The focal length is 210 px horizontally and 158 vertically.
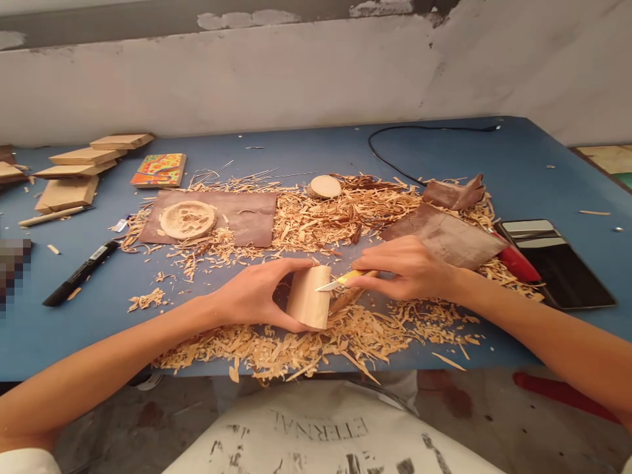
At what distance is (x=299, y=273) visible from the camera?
11.38 inches

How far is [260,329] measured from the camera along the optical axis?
26.6cm

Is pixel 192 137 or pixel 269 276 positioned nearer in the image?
pixel 269 276

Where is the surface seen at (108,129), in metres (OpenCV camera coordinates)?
(-0.469, -0.326, 0.396)

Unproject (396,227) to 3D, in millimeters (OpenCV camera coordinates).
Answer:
(125, -19, 361)

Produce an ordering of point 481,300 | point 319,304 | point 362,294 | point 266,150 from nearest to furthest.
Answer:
point 319,304 → point 481,300 → point 362,294 → point 266,150

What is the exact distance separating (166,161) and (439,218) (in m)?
0.517

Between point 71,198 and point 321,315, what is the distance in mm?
500

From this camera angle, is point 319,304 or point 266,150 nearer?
point 319,304

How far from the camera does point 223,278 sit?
0.962ft

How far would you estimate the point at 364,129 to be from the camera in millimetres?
498

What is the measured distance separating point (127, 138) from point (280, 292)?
0.520m

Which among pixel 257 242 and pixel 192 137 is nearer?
pixel 257 242

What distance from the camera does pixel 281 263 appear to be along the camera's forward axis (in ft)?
0.778

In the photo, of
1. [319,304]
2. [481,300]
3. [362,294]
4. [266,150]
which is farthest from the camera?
[266,150]

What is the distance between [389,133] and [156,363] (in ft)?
2.227

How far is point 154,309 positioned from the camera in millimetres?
261

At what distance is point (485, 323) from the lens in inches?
12.06

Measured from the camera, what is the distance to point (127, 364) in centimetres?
19.3

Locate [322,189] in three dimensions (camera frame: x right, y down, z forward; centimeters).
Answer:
(0.8, -11.0, 36.7)

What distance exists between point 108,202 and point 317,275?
0.436 m

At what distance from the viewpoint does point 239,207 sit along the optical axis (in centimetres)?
34.5

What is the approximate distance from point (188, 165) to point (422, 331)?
551 millimetres
